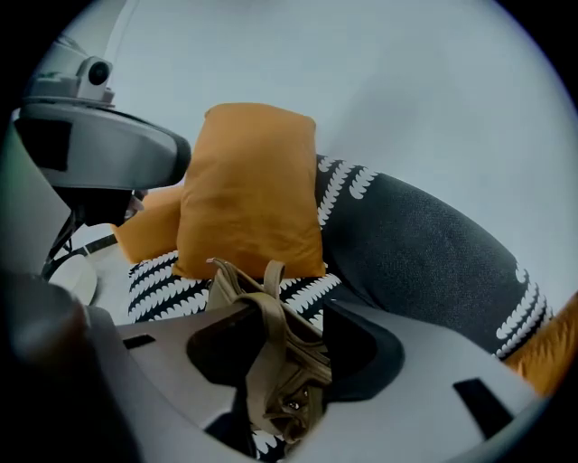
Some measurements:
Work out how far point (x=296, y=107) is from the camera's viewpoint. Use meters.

0.460 m.

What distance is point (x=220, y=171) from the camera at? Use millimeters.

274 mm.

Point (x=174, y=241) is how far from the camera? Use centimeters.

35.2 cm.

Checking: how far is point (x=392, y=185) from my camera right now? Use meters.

0.287 m.

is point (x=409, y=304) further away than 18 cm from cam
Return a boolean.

True

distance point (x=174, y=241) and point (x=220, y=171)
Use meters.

0.276 m.

